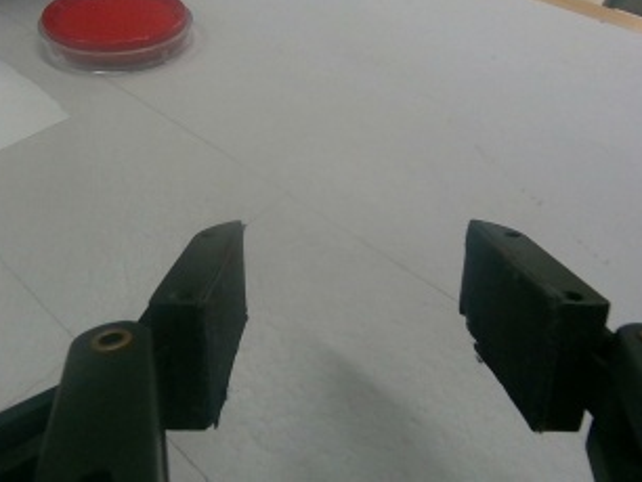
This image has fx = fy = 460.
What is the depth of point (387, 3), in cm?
32.1
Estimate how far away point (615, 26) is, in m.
0.33
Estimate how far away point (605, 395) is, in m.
0.07
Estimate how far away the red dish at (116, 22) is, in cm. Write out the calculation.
Actual span ~ 7.4 cm
Edges: (40, 26), (187, 26)
Apparent span = 187 - 40 = 147 px
Depth = focal length * actual span / apparent span = 460 * 7.4 / 147 = 23.2 cm
